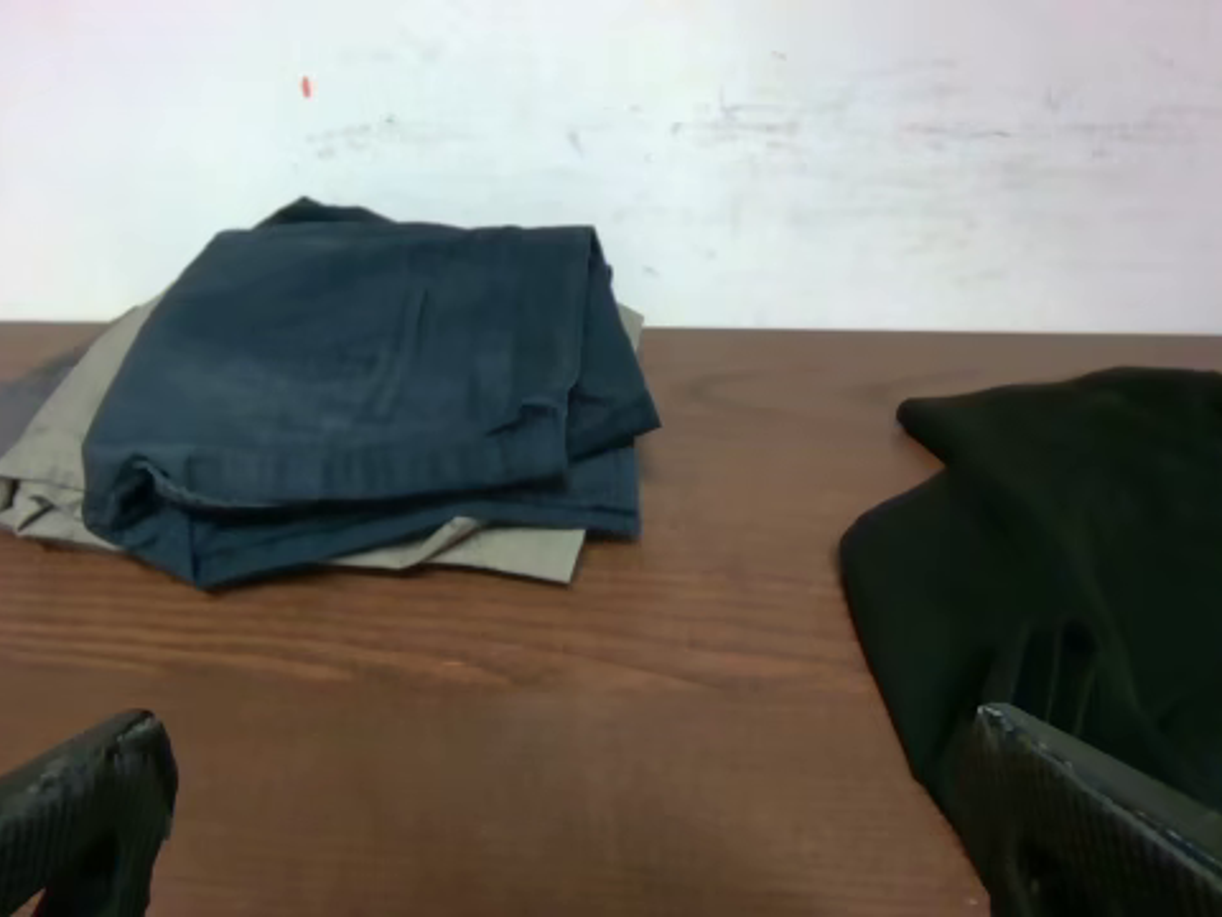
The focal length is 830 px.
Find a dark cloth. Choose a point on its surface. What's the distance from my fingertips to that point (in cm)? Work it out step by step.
Where the fingertips would meet: at (560, 750), depth ≈ 9.5 cm
Dark cloth: at (378, 383), depth ≈ 41.4 cm
Ahead = object depth − fingertip depth = 41.4 − 9.5 = 31.9 cm
Right of the fingertips ≈ -9.4 cm
Down from the fingertips ≈ -7.1 cm
Total distance = √(ahead² + right² + down²) = √(31.9² + (-9.4)² + (-7.1)²) = 34.0 cm
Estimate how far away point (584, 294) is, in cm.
46.7
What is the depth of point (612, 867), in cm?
26.0
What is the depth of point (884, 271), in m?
0.59
